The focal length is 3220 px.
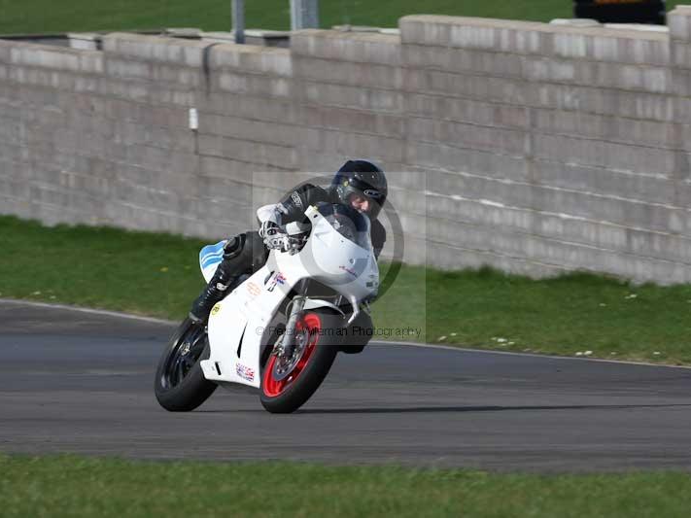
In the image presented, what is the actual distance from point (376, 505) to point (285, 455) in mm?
3312

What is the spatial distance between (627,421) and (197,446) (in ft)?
11.3

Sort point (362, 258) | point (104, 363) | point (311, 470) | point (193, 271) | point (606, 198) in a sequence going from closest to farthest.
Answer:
point (311, 470) < point (362, 258) < point (104, 363) < point (606, 198) < point (193, 271)

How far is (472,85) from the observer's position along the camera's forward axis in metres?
39.9

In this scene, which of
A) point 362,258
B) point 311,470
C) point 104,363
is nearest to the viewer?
point 311,470

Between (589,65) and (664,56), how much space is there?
2045mm

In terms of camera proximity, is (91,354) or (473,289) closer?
(91,354)

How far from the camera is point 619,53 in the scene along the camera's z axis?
35725 millimetres

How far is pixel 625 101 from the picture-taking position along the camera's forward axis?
3585 centimetres

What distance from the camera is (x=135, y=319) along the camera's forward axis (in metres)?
36.4

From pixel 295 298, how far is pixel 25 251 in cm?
3013

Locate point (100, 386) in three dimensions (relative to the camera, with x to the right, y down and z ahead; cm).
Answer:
(-189, 98, 2482)

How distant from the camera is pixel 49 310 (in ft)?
124

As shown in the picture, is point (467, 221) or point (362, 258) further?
point (467, 221)

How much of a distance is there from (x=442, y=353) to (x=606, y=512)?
53.6 ft

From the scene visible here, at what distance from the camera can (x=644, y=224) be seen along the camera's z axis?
1415 inches

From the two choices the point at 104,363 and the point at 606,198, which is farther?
the point at 606,198

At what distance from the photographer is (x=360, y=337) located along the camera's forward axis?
1991cm

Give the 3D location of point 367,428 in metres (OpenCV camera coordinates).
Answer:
(0.13, 1.02, 19.44)

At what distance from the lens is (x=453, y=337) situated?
32.2 metres

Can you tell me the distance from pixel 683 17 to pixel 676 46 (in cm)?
37

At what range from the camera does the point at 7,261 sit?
47.1 metres

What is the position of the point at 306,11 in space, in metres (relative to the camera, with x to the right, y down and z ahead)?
(-0.64, -4.06, 52.69)
